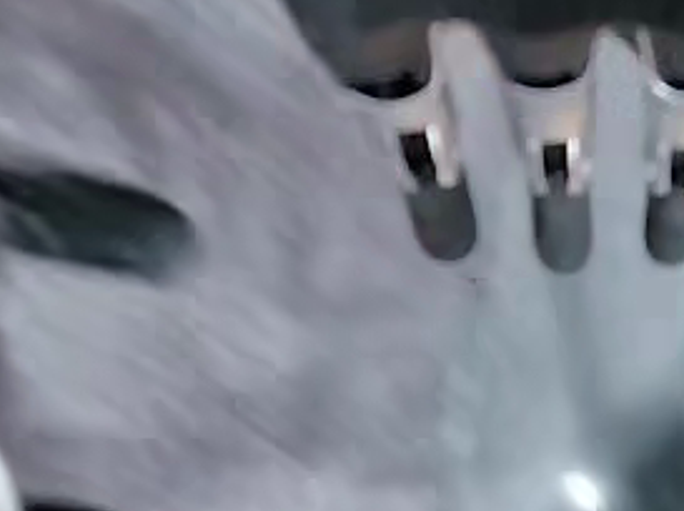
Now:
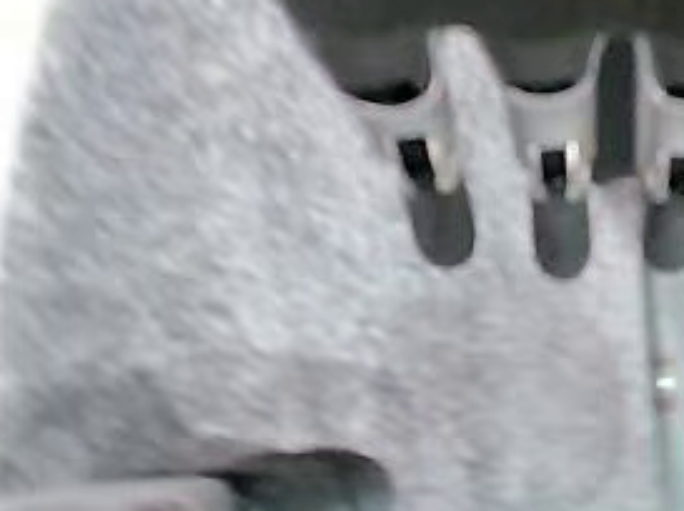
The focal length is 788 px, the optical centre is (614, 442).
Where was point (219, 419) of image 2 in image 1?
[57, 144]
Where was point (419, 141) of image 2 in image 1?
on the gripper
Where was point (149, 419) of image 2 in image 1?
out of view
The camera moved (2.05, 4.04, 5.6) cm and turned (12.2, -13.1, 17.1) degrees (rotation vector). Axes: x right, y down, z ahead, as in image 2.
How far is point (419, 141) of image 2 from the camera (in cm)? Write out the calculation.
Same point in image 1: it moves with the camera, so can't triangulate
Estimated depth ≈ 15.0 cm
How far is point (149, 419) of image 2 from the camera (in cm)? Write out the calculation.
Same point in image 1: out of view, so can't triangulate
Estimated depth ≈ 57.6 cm
